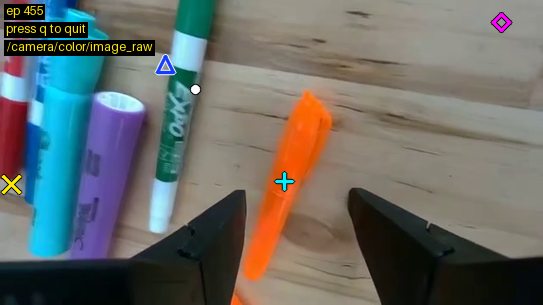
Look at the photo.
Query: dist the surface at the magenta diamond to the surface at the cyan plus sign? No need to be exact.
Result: Approximately 9 cm
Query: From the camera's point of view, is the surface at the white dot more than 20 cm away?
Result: No
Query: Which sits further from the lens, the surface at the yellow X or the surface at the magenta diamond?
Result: The surface at the yellow X
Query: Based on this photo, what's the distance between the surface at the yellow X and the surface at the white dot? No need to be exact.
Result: Approximately 13 cm
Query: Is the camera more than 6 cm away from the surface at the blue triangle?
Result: Yes
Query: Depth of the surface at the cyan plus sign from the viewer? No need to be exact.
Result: Approximately 11 cm
